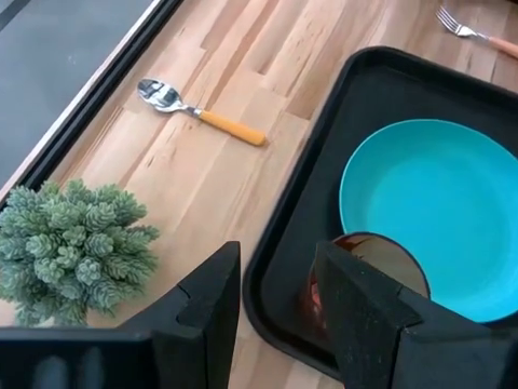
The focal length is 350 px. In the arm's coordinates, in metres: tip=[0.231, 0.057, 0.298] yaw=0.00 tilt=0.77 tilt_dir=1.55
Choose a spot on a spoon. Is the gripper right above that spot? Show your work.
Spoon: at (158, 93)
Where the gripper would land: (257, 326)
Gap right in the image ≈ -0.138 m
Gap up in the image ≈ 0.310 m
Image right, in the arm's axes = (cos(yaw), sin(yaw)) = (cos(0.00), sin(0.00)) = (1.000, 0.000)
Image up, in the arm's axes = (-sin(yaw), cos(yaw)) = (0.000, 1.000)
Move = gap right * image right + gap up * image up = -0.138 * (1.000, 0.000) + 0.310 * (0.000, 1.000) = (-0.138, 0.310) m
Target = tip + move = (0.231, 0.057) + (-0.138, 0.310) = (0.093, 0.367) m
Distance to move = sqrt((-0.138)^2 + 0.310^2) = 0.339 m
Lined up (within 0.02 m)? 0.339 >= 0.02, so no
